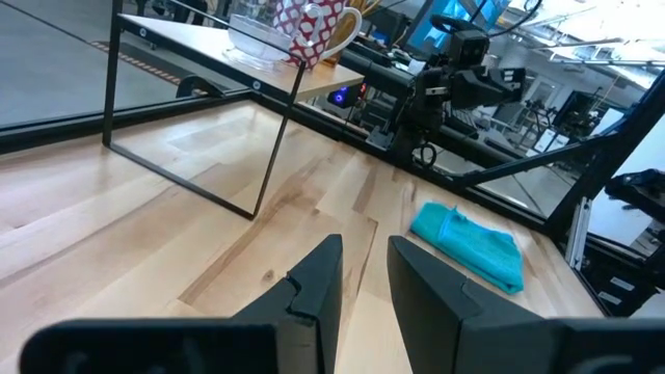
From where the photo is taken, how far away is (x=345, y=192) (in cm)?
56.1

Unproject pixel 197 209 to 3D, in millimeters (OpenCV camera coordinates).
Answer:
(-156, 21, 381)

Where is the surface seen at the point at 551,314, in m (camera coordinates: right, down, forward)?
(0.342, 0.196, 0.527)

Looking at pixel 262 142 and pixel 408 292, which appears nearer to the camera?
pixel 408 292

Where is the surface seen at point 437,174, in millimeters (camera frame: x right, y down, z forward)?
(247, -40, 808)

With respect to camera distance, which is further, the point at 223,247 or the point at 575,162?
the point at 575,162

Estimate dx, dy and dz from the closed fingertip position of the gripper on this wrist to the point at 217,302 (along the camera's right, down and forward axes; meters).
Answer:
(-0.111, 0.077, 0.177)

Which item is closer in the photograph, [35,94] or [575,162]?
[575,162]

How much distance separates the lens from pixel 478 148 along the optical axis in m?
0.884

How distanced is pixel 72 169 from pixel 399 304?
406 millimetres

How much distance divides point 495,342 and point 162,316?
0.271 meters

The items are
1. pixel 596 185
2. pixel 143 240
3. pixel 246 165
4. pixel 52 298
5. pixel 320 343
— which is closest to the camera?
pixel 320 343

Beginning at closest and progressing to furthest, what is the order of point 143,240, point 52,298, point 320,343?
point 320,343
point 52,298
point 143,240

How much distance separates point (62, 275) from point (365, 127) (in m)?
0.725

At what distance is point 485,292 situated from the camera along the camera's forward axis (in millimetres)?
68

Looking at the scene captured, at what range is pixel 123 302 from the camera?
0.254 metres

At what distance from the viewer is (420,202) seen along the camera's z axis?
65.0 centimetres

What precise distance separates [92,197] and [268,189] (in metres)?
0.209

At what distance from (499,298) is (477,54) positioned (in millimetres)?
549

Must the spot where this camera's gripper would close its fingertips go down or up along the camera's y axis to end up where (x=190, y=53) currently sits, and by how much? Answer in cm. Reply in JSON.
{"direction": "up", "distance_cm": 16.3}

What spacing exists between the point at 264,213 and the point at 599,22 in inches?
196.63

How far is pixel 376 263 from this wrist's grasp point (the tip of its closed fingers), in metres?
0.338

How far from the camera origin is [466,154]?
898 millimetres

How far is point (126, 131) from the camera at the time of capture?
46.6cm

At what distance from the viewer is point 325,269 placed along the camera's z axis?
0.079 m

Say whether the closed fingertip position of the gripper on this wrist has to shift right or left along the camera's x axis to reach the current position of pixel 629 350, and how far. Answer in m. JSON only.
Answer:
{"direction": "right", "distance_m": 0.021}

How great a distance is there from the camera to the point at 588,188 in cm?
74.7
